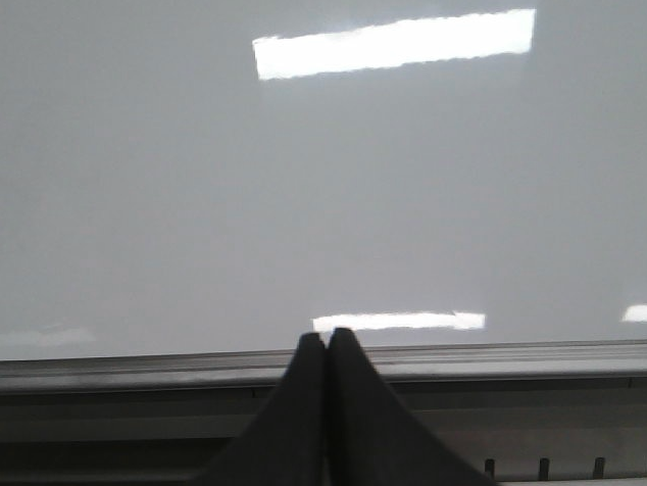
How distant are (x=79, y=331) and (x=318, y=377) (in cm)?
29.9

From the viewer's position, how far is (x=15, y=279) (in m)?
0.351

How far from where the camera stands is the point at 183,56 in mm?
368

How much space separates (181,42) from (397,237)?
21.5 cm

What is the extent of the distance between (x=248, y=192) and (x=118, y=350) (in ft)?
0.443

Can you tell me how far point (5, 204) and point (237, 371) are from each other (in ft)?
0.682

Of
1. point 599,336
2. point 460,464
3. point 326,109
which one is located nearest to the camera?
point 460,464

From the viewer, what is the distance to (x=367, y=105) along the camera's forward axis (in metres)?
0.343

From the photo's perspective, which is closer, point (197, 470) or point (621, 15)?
point (621, 15)

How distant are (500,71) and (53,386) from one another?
35.9 centimetres

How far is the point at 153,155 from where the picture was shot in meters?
0.355

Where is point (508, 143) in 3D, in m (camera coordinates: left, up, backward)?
(-0.122, 0.065, -0.328)

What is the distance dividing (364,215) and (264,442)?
266mm

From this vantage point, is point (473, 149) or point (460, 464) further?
point (473, 149)

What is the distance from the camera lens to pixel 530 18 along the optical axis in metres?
0.337

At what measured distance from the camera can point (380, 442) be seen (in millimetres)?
72

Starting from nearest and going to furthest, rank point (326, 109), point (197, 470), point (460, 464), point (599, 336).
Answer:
point (460, 464), point (599, 336), point (326, 109), point (197, 470)

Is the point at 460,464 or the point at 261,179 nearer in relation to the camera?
the point at 460,464

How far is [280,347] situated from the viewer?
32.6 cm

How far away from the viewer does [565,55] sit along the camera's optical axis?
33.2cm

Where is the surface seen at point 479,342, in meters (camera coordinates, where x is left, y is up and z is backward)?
(-0.098, -0.062, -0.316)

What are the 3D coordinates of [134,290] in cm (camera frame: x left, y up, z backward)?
(12.8, -3.2, -34.1)

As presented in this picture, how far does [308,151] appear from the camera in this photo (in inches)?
13.50
